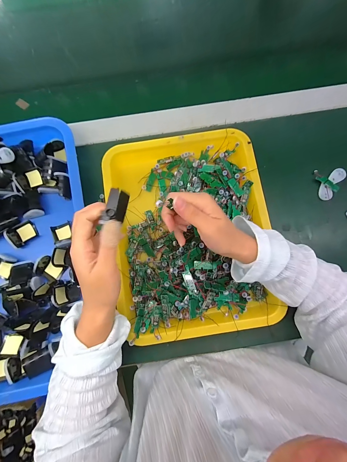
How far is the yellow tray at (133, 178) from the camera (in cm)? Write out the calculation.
Edges: (172, 136), (204, 337)
Physical size ≈ 33.9 cm
Size in the image = √((204 - 172)² + (337 - 136)²) = 204 px
Focal length ≈ 210 px
Distance = focal length × physical size / size in the image = 210 × 33.9 / 204 = 34.9 cm
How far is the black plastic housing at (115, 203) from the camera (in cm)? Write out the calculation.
Edges: (115, 188), (103, 223)
Physical size ≈ 4.1 cm
Size in the image = √((115 - 103)² + (223 - 188)²) = 37 px
Distance = focal length × physical size / size in the image = 210 × 4.1 / 37 = 23.3 cm
